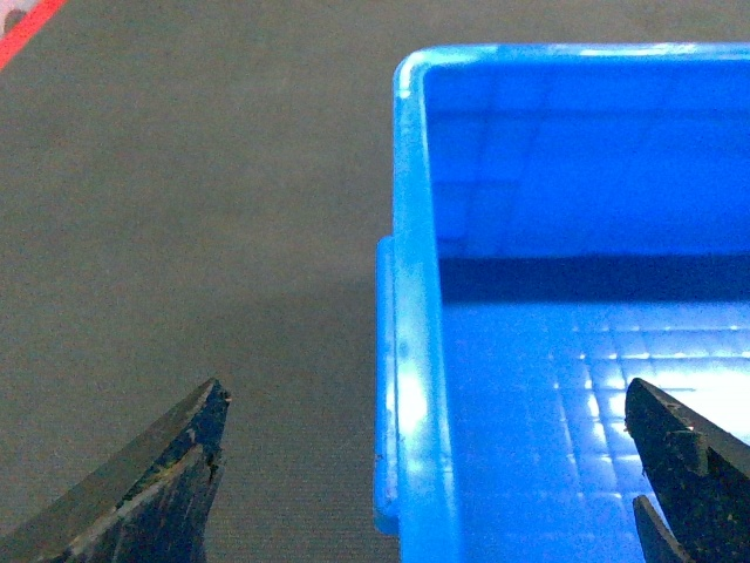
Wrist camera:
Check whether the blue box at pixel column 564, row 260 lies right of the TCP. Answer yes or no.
Yes.

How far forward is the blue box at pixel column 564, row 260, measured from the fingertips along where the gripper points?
0.246 m.

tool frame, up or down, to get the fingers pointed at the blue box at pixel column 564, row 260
Down.

